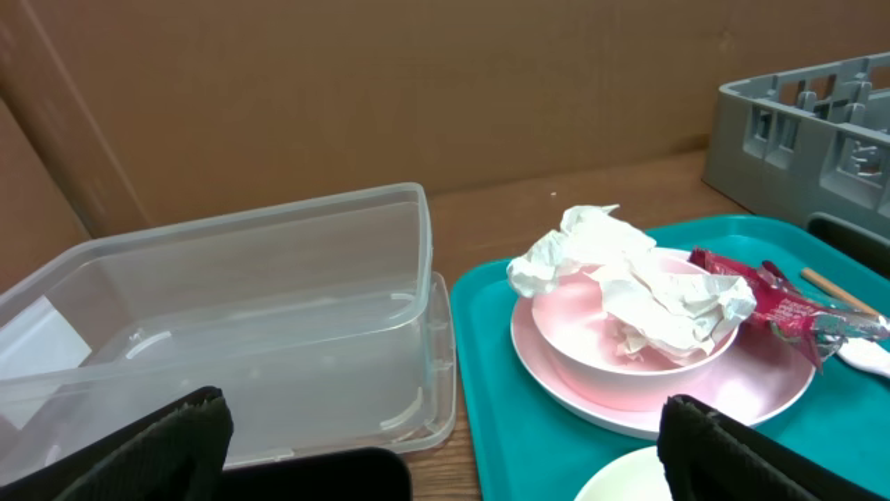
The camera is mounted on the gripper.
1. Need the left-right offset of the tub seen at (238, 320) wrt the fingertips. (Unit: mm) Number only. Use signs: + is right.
-200
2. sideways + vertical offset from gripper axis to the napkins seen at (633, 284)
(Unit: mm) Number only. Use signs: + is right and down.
[+113, +65]
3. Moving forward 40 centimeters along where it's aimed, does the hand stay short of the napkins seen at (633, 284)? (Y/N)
N.
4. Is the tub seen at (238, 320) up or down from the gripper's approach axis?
down
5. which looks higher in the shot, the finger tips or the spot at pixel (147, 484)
The finger tips.
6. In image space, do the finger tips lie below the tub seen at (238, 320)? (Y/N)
Y.
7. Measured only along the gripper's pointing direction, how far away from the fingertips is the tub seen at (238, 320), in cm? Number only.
28.8
